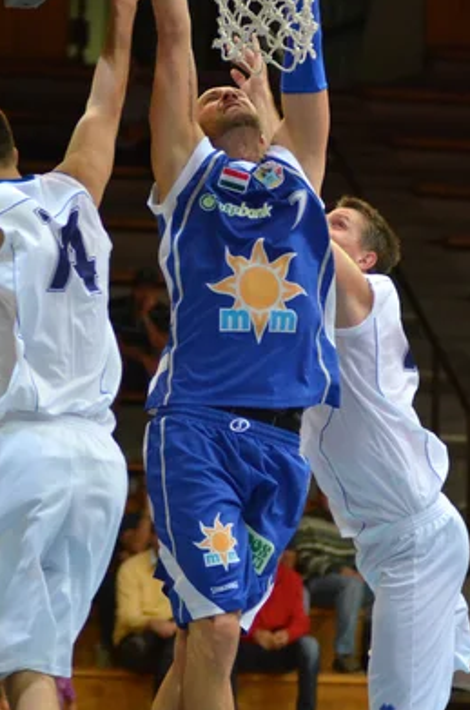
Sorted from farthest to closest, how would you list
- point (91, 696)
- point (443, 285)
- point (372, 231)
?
point (443, 285)
point (91, 696)
point (372, 231)

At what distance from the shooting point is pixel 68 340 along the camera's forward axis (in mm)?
6287

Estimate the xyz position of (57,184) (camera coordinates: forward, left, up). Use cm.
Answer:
(643, 58, 56)

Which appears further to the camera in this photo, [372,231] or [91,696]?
[91,696]

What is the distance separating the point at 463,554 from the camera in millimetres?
7292

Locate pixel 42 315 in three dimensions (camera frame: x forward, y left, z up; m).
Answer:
(6.24, 0.61, 0.13)

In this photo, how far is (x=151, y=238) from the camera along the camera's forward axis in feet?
62.2

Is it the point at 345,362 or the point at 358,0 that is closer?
the point at 345,362

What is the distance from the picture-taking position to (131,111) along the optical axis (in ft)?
69.4

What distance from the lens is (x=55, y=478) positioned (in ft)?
20.2

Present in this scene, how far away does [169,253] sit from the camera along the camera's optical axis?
258 inches

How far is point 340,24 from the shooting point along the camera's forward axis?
948 inches

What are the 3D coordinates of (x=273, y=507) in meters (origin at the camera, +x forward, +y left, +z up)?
(6.41, -0.12, -0.49)

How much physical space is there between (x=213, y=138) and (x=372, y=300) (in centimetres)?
83

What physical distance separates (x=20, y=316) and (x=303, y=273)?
0.98 m

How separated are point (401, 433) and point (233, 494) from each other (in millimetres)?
1091

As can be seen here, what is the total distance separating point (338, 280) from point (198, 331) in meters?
0.71

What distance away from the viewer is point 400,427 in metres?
7.18

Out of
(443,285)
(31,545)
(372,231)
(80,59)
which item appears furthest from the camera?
(80,59)

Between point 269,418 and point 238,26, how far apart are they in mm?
1294

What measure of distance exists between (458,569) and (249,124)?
1793 millimetres

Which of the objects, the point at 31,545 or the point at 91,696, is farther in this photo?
the point at 91,696

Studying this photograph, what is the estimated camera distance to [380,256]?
753 cm
